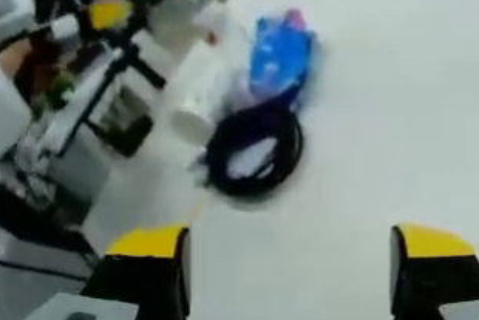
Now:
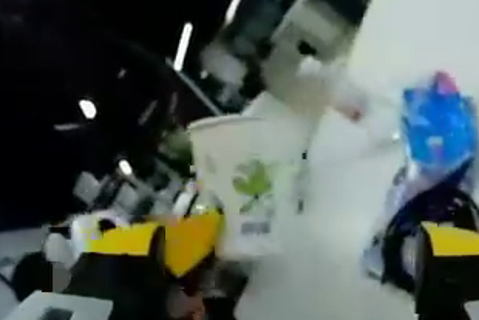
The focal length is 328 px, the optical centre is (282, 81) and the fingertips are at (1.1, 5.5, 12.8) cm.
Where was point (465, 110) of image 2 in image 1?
[307, 43]
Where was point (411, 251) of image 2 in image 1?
[240, 163]
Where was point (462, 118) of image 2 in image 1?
[302, 50]
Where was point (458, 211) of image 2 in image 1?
[282, 130]
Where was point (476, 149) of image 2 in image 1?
[307, 77]
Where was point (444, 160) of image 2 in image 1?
[274, 82]
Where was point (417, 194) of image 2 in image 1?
[243, 108]
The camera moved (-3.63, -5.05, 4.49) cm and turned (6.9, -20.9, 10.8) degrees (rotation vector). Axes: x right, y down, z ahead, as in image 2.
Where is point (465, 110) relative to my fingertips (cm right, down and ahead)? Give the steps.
Match in image 1: (307, 43)
Lens distortion: too large to triangulate
Depth by eye ~ 31.2 cm
Right of the camera ~ 19.7 cm
Down from the camera ~ 3.1 cm
Offset = (right, down, depth) - fingertips = (19.7, 3.1, 31.2) - (1.1, 5.5, 12.8) = (18.6, -2.4, 18.4) cm
Would closing now pinch that exact spot? no
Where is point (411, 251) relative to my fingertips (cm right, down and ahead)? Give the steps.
Match in image 1: (240, 163)
Lens distortion: too large to triangulate
Depth by eye ~ 29.4 cm
Right of the camera ~ 13.7 cm
Down from the camera ~ 18.0 cm
Offset = (right, down, depth) - fingertips = (13.7, 18.0, 29.4) - (1.1, 5.5, 12.8) = (12.6, 12.5, 16.6) cm
Would closing now pinch that exact spot? no
